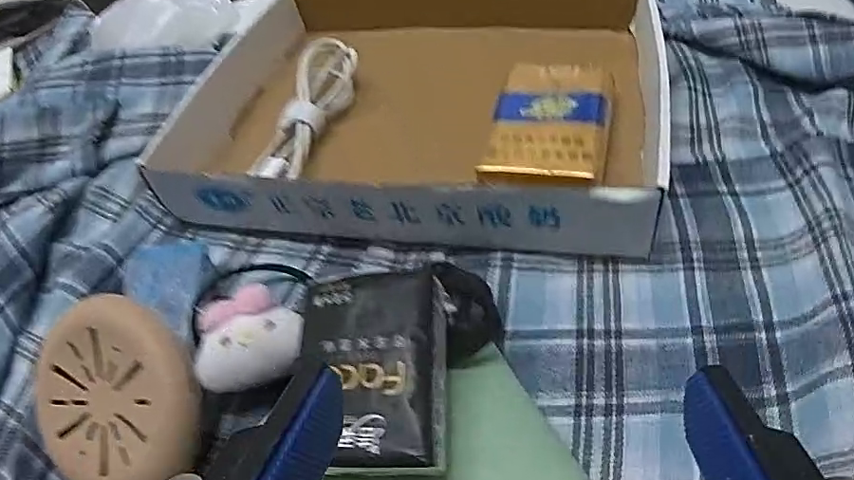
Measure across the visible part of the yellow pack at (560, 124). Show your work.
True span: about 5.3 cm
Endpoints: (492, 122), (609, 127)
Span in pixels = sqrt((609 - 492)^2 + (127 - 122)^2) = 117 px
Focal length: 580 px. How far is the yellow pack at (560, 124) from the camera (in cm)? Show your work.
Depth = focal length * true span / span in pixels = 580 * 5.3 / 117 = 26.3 cm
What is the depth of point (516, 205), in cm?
21.5
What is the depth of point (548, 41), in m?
0.344
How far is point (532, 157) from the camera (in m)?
0.244
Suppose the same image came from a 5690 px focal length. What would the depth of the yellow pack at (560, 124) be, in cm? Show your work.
Depth = focal length * true span / span in pixels = 5690 * 5.3 / 117 = 257.8 cm
